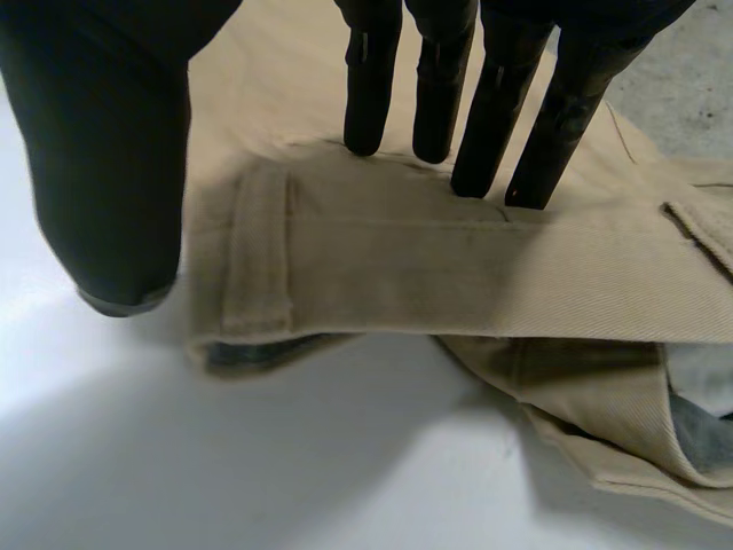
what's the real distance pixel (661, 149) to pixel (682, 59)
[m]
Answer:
0.107m
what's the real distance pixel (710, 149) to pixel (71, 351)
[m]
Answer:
0.691m
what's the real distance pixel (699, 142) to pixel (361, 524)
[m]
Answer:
0.607m
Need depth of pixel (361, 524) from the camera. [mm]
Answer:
224mm
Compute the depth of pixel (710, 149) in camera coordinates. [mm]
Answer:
551mm
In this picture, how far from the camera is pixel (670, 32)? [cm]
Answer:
54.1cm
